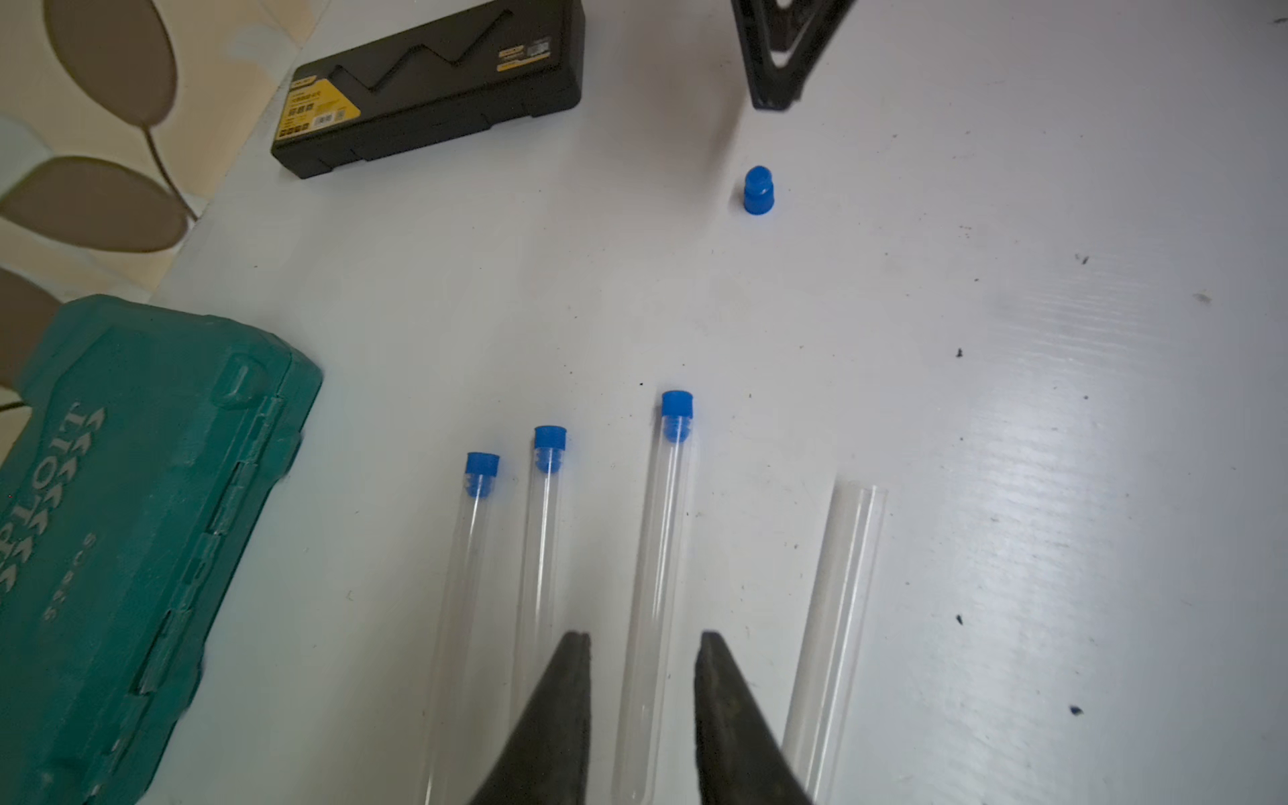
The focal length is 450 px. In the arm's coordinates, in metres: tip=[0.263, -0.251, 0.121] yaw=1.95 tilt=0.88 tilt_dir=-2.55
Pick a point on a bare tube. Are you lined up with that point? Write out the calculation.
Bare tube: pixel (847, 557)
Going straight down, the gripper lands at: (707, 624)
Error right in the picture ≈ 0.059 m
Error up in the picture ≈ 0.024 m
Picture right, in the arm's axes = (cos(yaw), sin(yaw)) = (cos(1.95), sin(1.95)) = (-0.370, 0.929)
Picture up, in the arm's axes = (-sin(yaw), cos(yaw)) = (-0.929, -0.370)
Move = error right · picture right + error up · picture up = 0.059 · (-0.370, 0.929) + 0.024 · (-0.929, -0.370) = (-0.044, 0.046) m
Target = tip + move = (0.263, -0.251) + (-0.044, 0.046) = (0.219, -0.205) m
Length of the move = √((-0.044)² + 0.046²) = 0.064 m
Lined up (within 0.02 m)? 0.064 ≥ 0.02, so no
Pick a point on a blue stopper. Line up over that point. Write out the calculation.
Blue stopper: pixel (758, 191)
Going straight down, the gripper lands at: (707, 624)
Error right in the picture ≈ 0.040 m
Error up in the picture ≈ 0.191 m
Picture right, in the arm's axes = (cos(yaw), sin(yaw)) = (cos(1.95), sin(1.95)) = (-0.370, 0.929)
Picture up, in the arm's axes = (-sin(yaw), cos(yaw)) = (-0.929, -0.370)
Move = error right · picture right + error up · picture up = 0.040 · (-0.370, 0.929) + 0.191 · (-0.929, -0.370) = (-0.192, -0.034) m
Target = tip + move = (0.263, -0.251) + (-0.192, -0.034) = (0.071, -0.285) m
Length of the move = √((-0.192)² + (-0.034)²) = 0.195 m
Lined up before moving (within 0.02 m)? 0.195 ≥ 0.02, so no
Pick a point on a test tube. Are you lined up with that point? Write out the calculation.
Test tube: pixel (664, 510)
Going straight down, the gripper lands at: (707, 624)
Error right in the picture ≈ -0.016 m
Error up in the picture ≈ 0.045 m
Picture right, in the arm's axes = (cos(yaw), sin(yaw)) = (cos(1.95), sin(1.95)) = (-0.370, 0.929)
Picture up, in the arm's axes = (-sin(yaw), cos(yaw)) = (-0.929, -0.370)
Move = error right · picture right + error up · picture up = -0.016 · (-0.370, 0.929) + 0.045 · (-0.929, -0.370) = (-0.036, -0.032) m
Target = tip + move = (0.263, -0.251) + (-0.036, -0.032) = (0.227, -0.283) m
Length of the move = √((-0.036)² + (-0.032)²) = 0.048 m
Lined up (within 0.02 m)? 0.048 ≥ 0.02, so no
